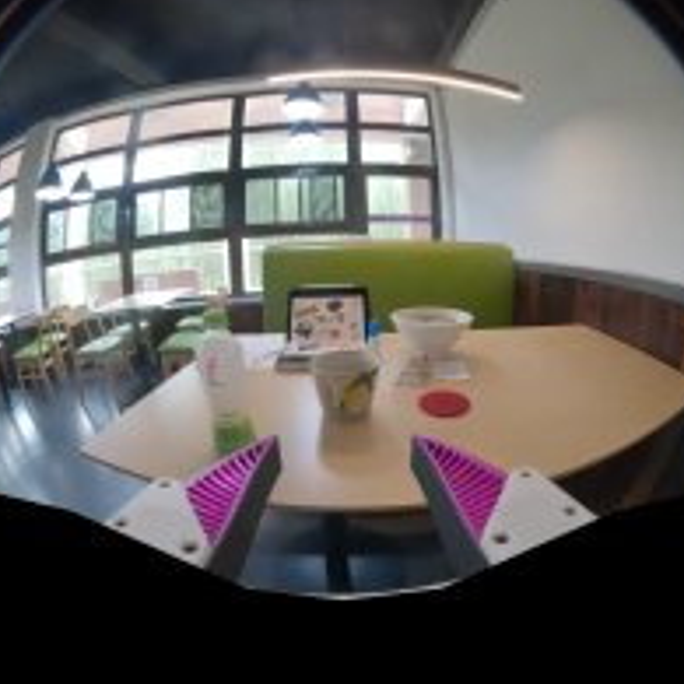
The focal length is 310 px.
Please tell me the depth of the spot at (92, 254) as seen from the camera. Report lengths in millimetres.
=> 2599 mm
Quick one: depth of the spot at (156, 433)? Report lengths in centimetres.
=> 40.8 cm
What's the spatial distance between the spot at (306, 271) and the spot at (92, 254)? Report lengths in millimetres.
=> 3082 mm
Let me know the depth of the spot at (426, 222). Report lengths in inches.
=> 129.6 in
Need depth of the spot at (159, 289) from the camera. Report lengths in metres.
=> 3.096 m
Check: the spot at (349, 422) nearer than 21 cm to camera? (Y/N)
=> N
